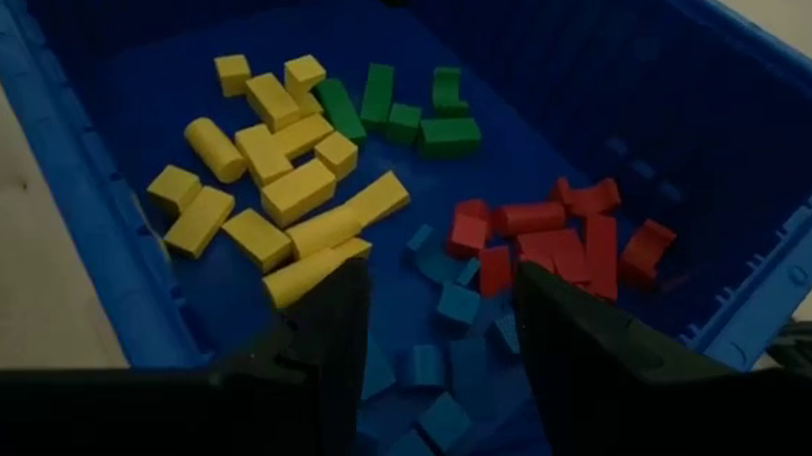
Query: Which of the cylinder at [212, 144] or the green block at [379, 87] would come nearer the other if slid rightward in the camera's view?
Result: the cylinder
Query: In a mirrored copy of this image, which would be further right, the green block at [379, 87] or the cylinder at [212, 144]?
Result: the cylinder
